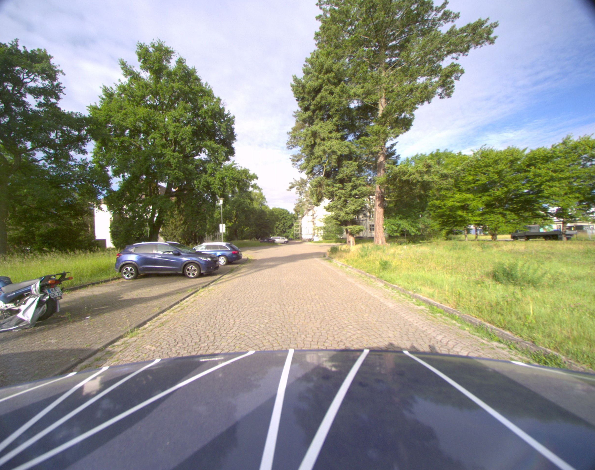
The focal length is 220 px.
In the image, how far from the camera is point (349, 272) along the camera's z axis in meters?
10.8

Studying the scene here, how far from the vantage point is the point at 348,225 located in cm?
2244

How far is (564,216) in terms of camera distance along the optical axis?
2159cm

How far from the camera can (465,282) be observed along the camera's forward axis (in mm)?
6485

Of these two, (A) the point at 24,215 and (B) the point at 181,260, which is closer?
(B) the point at 181,260

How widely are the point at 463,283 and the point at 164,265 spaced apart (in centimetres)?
1066

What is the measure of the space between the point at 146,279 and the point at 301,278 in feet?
23.3

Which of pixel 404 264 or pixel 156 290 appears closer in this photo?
pixel 156 290

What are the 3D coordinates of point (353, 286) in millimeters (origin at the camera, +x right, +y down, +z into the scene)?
(1916, 1756, 7658)

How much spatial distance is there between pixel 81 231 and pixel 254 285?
27900 millimetres

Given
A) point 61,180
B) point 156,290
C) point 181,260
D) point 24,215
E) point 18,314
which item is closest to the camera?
point 18,314

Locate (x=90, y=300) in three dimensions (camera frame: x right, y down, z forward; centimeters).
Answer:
(-641, 202, 667)

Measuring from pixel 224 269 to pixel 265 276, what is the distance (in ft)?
14.3

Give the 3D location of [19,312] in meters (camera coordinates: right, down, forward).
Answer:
(-5.44, 1.51, 4.18)

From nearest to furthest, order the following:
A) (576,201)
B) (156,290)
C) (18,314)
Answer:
(18,314)
(156,290)
(576,201)

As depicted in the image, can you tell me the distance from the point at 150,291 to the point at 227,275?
369 centimetres

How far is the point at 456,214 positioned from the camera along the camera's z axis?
27.0 metres

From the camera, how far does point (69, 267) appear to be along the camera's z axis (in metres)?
8.34

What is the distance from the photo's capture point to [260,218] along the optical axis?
3080 inches

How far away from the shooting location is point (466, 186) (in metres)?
27.6

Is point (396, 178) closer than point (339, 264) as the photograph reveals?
No

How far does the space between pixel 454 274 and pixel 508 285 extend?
195 centimetres

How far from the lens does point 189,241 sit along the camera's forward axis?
4869 centimetres
